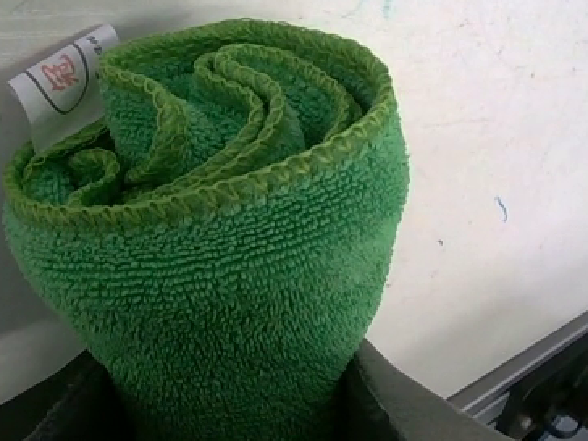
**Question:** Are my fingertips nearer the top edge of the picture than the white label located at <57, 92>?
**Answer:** no

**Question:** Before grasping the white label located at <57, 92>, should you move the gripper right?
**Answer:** no

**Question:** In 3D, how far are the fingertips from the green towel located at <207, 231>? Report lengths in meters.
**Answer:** 0.071 meters

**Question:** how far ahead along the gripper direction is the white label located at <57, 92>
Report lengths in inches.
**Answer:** 0.9 inches

